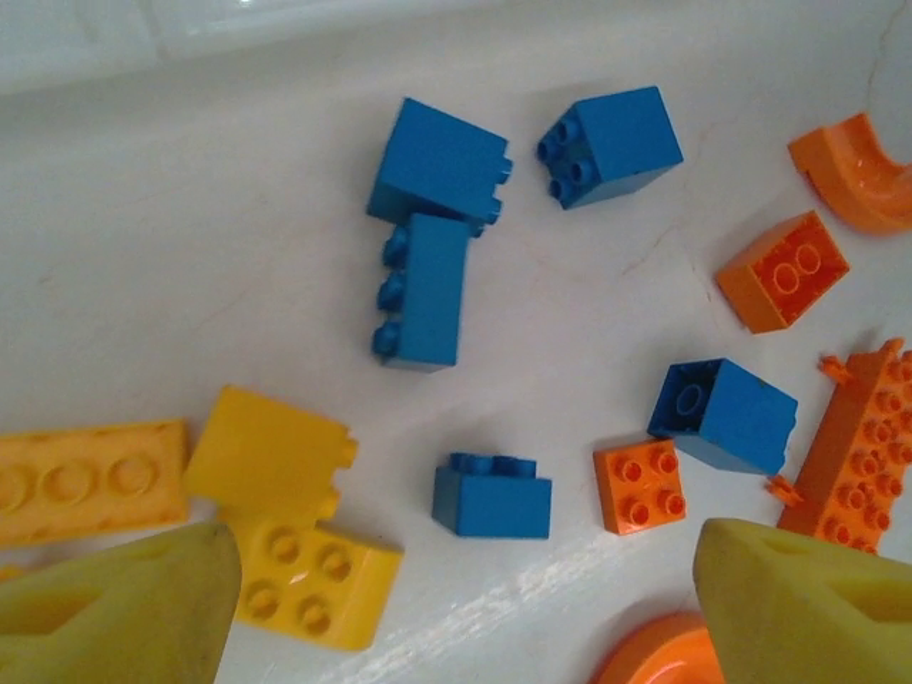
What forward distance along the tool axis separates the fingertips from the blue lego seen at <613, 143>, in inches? Roughly 5.8 inches.
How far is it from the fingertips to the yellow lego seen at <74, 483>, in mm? Roughly 132 millimetres.
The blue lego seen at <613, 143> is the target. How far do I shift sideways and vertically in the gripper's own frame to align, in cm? Right 5.5 centimetres and up 4.9 centimetres.
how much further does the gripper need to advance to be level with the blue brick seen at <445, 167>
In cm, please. Roughly 12.2 centimetres.
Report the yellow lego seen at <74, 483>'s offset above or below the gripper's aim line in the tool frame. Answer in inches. Down 1.4 inches.
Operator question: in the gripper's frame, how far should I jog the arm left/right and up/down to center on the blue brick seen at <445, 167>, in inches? Left 0.2 inches and up 1.7 inches.
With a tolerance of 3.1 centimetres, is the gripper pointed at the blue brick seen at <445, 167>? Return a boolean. False
